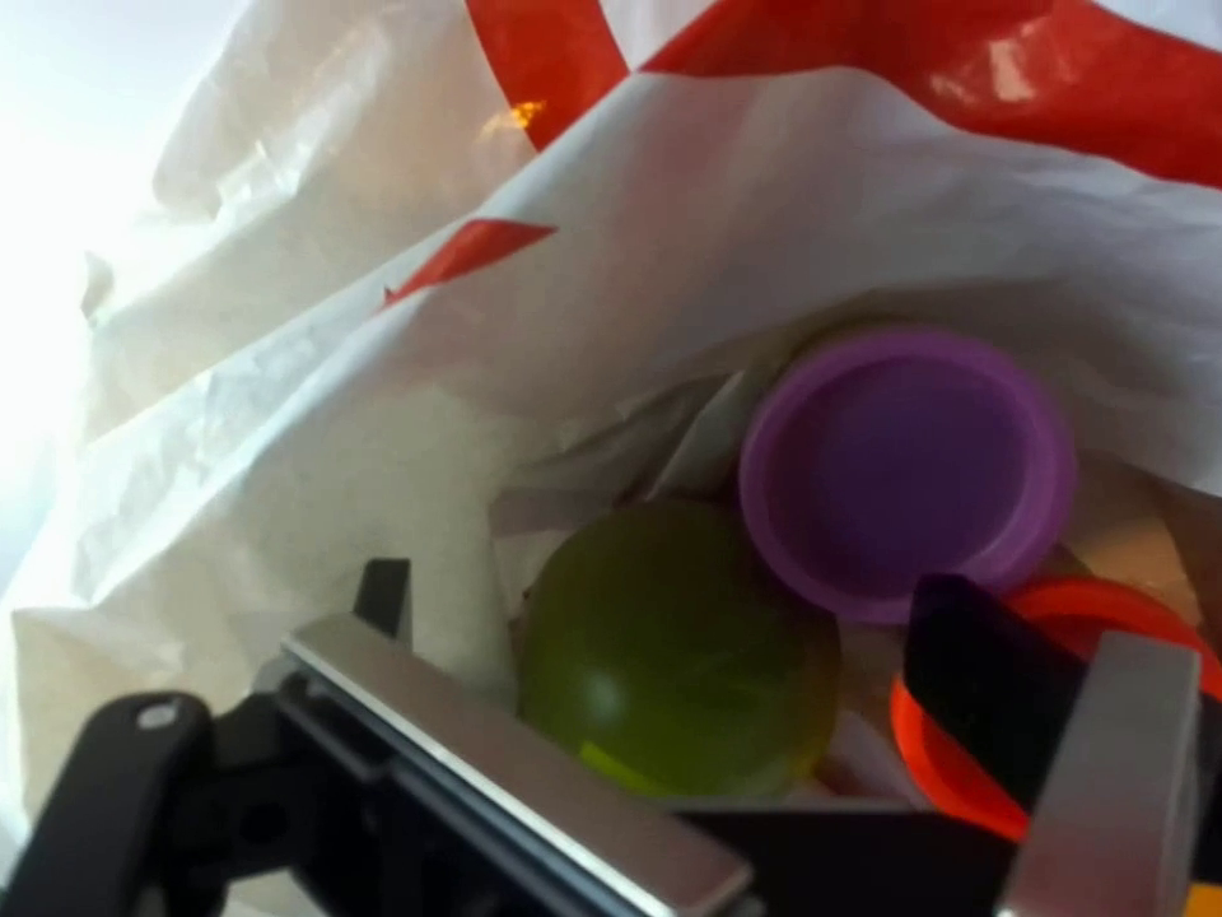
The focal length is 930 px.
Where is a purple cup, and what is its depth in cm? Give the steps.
Pixel: (904, 470)
Endpoints: (858, 332), (936, 573)
Span in pixels = sqrt((936 - 858)^2 + (573 - 332)^2) = 253 px
Actual span ≈ 4.2 cm
Depth = focal length * actual span / span in pixels = 930 * 4.2 / 253 = 15.4 cm
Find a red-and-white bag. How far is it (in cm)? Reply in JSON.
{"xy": [816, 190], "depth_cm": 14.9}
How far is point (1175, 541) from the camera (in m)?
0.176
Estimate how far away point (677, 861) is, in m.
0.072
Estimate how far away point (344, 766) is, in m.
0.100
